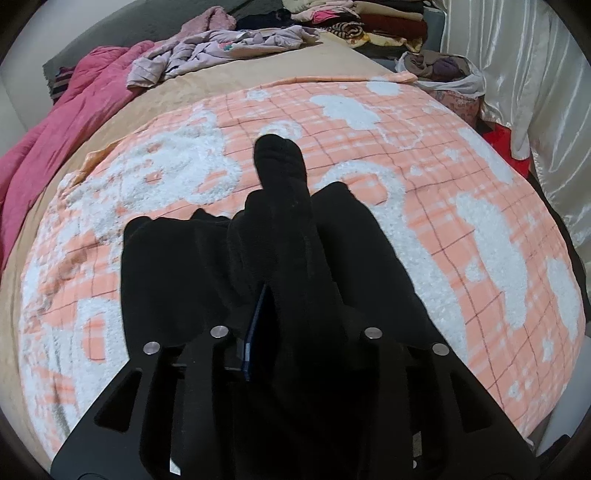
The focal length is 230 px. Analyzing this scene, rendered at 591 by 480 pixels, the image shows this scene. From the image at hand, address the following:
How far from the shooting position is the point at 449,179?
24.2 cm

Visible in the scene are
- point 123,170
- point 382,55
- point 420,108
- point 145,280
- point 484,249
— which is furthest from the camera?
point 382,55

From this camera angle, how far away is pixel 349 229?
0.606 feet

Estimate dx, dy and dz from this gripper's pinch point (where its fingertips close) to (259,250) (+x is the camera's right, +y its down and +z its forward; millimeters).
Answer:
(-22, -25, 10)

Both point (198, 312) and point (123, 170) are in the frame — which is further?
point (123, 170)

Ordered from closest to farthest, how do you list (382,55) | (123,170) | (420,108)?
(123,170)
(420,108)
(382,55)

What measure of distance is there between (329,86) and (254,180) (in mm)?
314

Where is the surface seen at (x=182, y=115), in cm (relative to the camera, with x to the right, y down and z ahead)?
(-22.4, -23.7, 36.5)

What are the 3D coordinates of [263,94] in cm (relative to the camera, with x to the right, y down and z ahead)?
(-6.4, -28.0, 38.8)

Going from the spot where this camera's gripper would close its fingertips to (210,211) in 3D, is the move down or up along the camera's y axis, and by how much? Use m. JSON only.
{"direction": "up", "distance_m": 0.060}

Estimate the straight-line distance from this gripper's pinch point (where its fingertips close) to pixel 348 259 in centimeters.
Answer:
6.1

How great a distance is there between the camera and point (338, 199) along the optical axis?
0.203m

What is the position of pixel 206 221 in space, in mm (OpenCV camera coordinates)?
(-82, -13, 199)

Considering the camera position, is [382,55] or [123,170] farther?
[382,55]

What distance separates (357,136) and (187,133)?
266 mm

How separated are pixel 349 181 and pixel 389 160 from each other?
7.1 cm

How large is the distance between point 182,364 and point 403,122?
16.11 inches

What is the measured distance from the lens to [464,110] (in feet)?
2.820

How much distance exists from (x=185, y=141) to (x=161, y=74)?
1.927 feet

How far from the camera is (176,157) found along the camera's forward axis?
0.285 meters

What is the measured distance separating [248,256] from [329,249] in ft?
0.217

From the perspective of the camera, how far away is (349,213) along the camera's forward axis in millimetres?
193

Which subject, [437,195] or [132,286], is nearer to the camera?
[132,286]

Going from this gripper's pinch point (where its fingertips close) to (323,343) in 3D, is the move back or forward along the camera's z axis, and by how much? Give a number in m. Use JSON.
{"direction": "back", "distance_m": 0.043}

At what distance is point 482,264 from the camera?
0.577ft

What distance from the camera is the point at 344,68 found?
1.538ft

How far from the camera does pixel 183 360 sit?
62 mm
